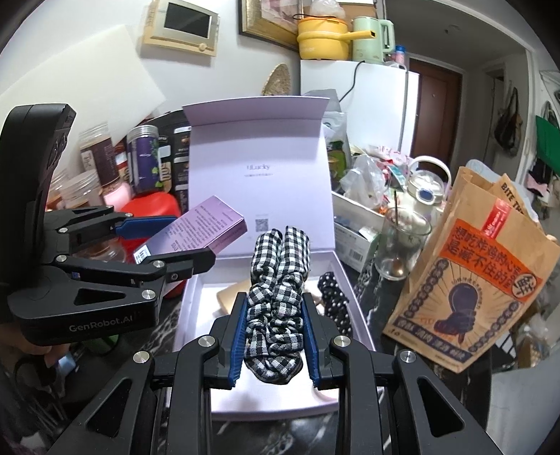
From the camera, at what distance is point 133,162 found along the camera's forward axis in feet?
0.930

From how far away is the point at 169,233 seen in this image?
164 mm

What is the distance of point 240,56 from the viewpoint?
572mm

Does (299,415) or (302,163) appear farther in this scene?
(302,163)

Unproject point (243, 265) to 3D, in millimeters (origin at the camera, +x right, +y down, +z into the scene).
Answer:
(-56, 58, 332)

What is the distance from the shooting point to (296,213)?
33.1 cm

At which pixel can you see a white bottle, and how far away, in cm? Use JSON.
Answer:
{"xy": [425, 188], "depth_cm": 34.3}

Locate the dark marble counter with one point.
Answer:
(289,435)

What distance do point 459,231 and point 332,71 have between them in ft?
2.861

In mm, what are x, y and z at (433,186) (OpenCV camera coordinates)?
(293, -83, 344)

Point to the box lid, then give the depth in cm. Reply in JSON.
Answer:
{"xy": [257, 167], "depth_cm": 33.0}

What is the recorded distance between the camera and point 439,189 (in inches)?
13.37

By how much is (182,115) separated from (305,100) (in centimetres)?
21.1

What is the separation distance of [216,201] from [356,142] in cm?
84.7

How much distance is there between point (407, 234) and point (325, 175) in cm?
19.0

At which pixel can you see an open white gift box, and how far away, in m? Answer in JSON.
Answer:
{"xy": [193, 293], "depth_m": 0.292}

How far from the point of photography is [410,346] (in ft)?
0.776

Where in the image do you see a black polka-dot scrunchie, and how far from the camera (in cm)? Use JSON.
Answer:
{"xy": [331, 297], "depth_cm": 22.8}

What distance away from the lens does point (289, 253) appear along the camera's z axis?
0.422 ft

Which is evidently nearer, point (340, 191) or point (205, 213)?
point (205, 213)

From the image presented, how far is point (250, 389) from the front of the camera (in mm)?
208

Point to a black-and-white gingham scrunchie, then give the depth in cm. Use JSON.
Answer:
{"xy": [278, 282], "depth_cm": 11.6}

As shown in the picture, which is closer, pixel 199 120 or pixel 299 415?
pixel 299 415
